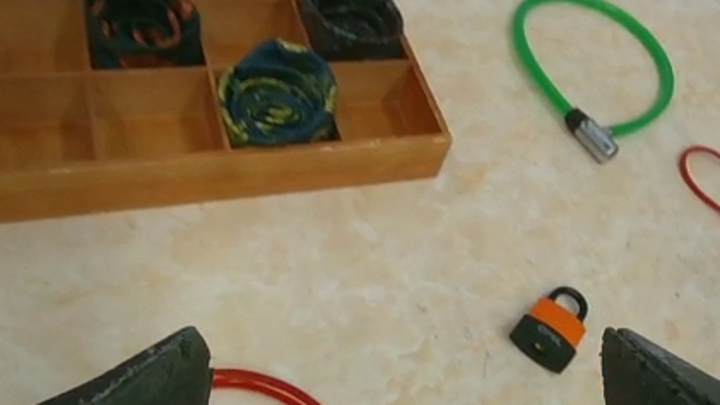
Which side of the frame, right or left, holds the orange padlock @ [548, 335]?
Answer:
Right.
If the camera pans right, will the orange padlock drift toward the middle of the frame?
Answer:
Yes.
If you kept only the pixel columns with index below width / 2, would the part of the wooden compartment tray @ [48, 135] still be visible?
Answer:
Yes.
